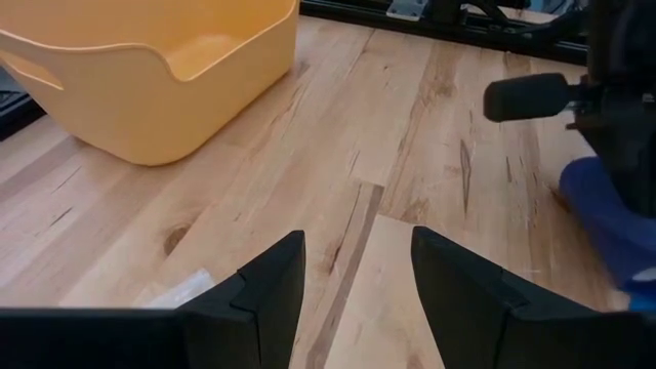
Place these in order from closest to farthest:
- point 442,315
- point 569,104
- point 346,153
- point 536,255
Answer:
point 442,315, point 569,104, point 536,255, point 346,153

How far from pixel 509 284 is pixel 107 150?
1.096 feet

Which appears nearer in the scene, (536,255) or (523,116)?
(523,116)

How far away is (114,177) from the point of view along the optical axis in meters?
0.293

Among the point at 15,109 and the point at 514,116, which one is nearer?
the point at 514,116

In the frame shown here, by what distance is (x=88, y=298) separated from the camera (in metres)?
0.220

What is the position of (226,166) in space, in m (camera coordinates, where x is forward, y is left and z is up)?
(0.307, 0.097, 0.019)

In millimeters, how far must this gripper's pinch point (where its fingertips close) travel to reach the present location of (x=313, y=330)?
128

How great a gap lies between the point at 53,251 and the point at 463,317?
0.290 m

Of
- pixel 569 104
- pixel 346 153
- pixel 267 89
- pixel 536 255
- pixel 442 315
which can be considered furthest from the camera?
pixel 267 89

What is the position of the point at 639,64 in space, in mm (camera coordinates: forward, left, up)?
(208, -195, 78)

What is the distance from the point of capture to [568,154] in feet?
1.101

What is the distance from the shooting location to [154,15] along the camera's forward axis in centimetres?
39.4

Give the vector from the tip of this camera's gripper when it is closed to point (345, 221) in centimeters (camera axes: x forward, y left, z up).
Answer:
(16.1, -0.2, -0.9)

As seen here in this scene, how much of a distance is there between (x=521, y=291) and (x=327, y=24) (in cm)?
54.1

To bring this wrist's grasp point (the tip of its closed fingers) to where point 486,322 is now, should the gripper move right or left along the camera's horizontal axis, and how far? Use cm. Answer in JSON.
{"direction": "right", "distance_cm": 2.0}

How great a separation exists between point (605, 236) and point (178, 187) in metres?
0.339

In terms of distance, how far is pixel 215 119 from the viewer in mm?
320

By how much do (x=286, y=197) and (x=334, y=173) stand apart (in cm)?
5.1

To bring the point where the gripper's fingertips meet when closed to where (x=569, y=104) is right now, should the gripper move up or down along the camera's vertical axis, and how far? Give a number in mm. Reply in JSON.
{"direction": "up", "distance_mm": 78}

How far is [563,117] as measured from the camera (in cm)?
37.8

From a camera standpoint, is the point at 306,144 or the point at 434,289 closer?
the point at 434,289

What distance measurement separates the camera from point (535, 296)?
0.202 feet

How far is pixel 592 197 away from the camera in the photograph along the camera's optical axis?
251mm

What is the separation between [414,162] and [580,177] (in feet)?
0.437

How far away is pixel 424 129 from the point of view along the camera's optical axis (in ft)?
1.161

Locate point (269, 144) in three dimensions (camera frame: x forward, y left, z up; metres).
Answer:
(0.330, 0.061, 0.043)
